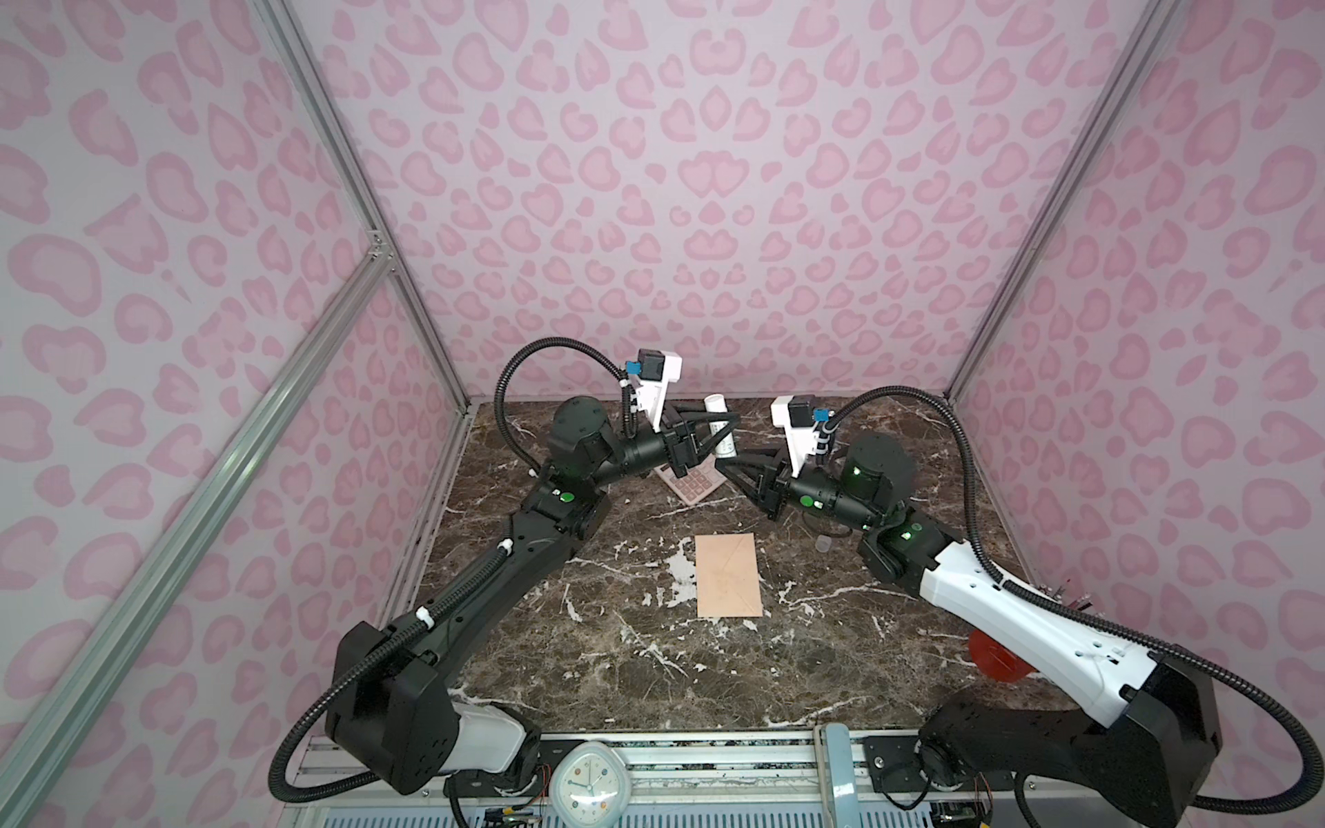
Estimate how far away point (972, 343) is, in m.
1.148
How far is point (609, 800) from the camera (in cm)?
69.8
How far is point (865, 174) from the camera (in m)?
0.887
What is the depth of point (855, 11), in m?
0.730
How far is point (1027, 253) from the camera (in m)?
0.967
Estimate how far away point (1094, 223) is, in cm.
85.2
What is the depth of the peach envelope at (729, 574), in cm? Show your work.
True span ~ 16.2 cm
Edge pixels: (727, 532), (731, 617)
Span in pixels = sqrt((731 - 727)**2 + (617 - 532)**2) = 85 px
Focal length ~ 520 px
Distance from the camera = focal length * true span / span in pixels = 520 * 16.2 / 85 = 99.1 cm
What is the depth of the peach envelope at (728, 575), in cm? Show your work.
True span ~ 11.6 cm
Edge pixels: (697, 576), (760, 574)
Span in pixels = sqrt((760 - 697)**2 + (576 - 574)**2) = 63 px
Distance from the camera = focal length * true span / span in pixels = 520 * 11.6 / 63 = 95.7 cm
